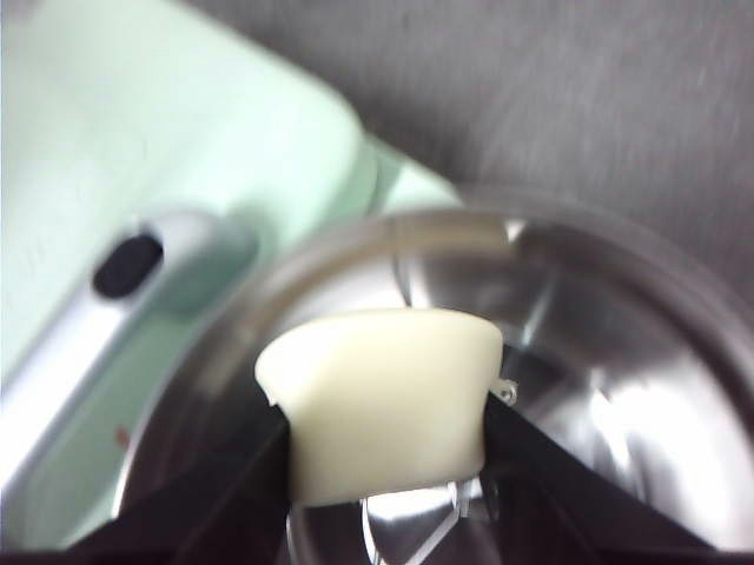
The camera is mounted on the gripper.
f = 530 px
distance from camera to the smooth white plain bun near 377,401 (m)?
0.102 m

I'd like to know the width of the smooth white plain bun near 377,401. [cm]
4.5 cm

